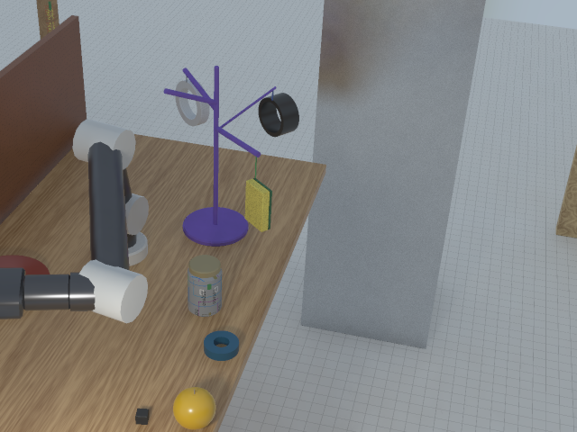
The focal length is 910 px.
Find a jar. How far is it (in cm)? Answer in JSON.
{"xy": [204, 285], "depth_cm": 186.7}
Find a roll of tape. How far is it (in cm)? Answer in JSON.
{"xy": [185, 107], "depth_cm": 216.1}
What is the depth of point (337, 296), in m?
3.038
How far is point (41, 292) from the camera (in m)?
1.554
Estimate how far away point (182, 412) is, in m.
1.611
